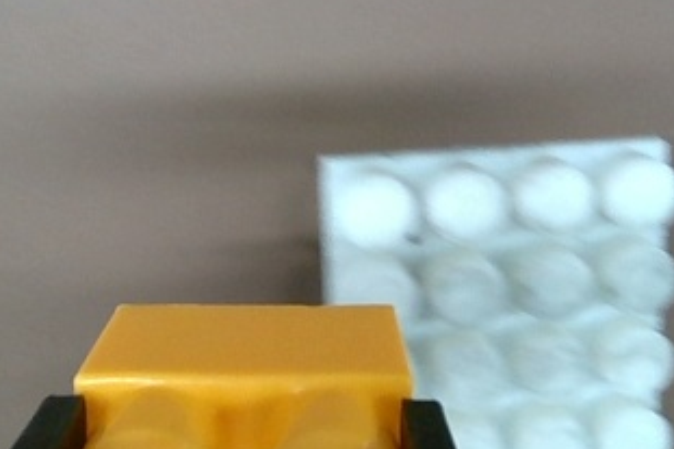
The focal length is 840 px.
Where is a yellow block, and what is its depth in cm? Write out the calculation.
Position in the image: (232, 415)
Edge pixels: (87, 442), (397, 442)
Span in the image = 397 - 87 = 310 px
Physical span: about 5.3 cm
Distance = focal length * physical span / span in the image = 840 * 5.3 / 310 = 14.4 cm
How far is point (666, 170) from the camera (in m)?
0.294
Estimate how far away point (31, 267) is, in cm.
30.5
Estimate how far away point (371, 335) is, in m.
0.171
